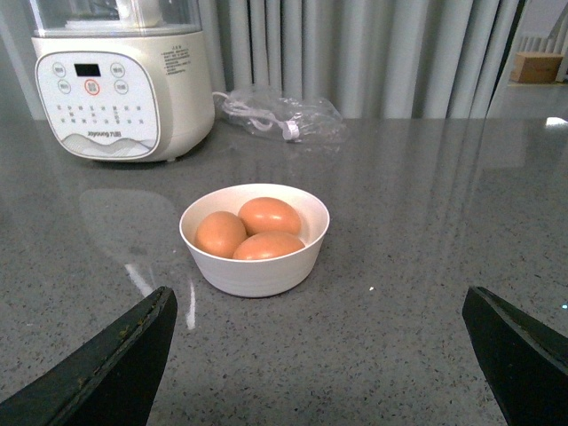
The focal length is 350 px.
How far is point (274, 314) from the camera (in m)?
0.254
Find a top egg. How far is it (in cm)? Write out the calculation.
Location: (263, 213)
Edges: (238, 216), (298, 216)
Apparent size = 298 − 238 = 60 px
True size ≈ 5.2 cm
Distance = focal length × true size / apparent size = 350 × 5.2 / 60 = 30.3 cm
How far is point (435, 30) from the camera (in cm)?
64.8
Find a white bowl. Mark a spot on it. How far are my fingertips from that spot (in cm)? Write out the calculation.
Where the fingertips would meet: at (312, 296), depth ≈ 10.0 cm
White bowl: at (247, 279), depth ≈ 24.5 cm
Forward = object depth − fingertip depth = 24.5 − 10.0 = 14.5 cm
Right of the fingertips ≈ -3.4 cm
Down from the fingertips ≈ 2.0 cm
Straight-line distance = √(forward² + right² + down²) = √(14.5² + (-3.4)² + 2.0²) = 15.0 cm
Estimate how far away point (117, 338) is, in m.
0.076
